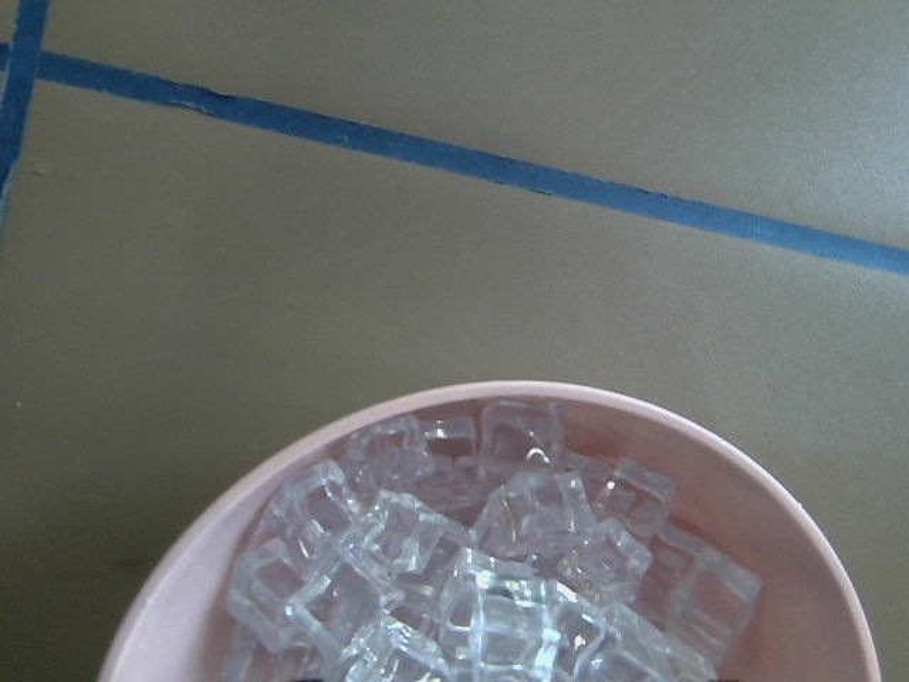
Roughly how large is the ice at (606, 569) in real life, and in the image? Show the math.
Actual span ≈ 2.4 cm
Endpoints: (582, 595), (635, 539)
Apparent span = √((635 − 582)² + (595 − 539)²) = 77 px
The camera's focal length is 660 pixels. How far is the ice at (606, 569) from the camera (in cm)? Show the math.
Distance from the camera = focal length × actual span ÷ apparent span = 660 × 2.4 ÷ 77 = 20.6 cm
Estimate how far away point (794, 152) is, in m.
0.26
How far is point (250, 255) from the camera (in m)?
0.24
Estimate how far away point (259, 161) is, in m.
0.24
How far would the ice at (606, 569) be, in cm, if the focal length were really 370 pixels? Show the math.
Distance from the camera = focal length × actual span ÷ apparent span = 370 × 2.4 ÷ 77 = 11.5 cm
